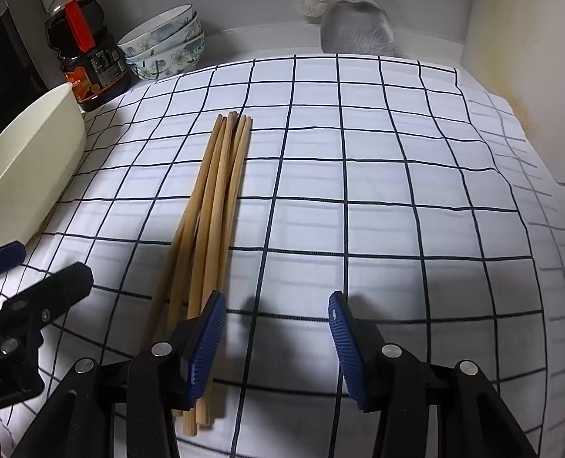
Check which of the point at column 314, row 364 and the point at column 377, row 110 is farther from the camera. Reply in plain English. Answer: The farther one is the point at column 377, row 110.
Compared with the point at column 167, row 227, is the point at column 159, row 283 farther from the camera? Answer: no
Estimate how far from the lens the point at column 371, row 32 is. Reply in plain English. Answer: The depth is 245 mm.
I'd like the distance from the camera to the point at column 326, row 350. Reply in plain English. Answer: It's roughly 125 mm from the lens.
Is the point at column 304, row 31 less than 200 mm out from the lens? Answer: no
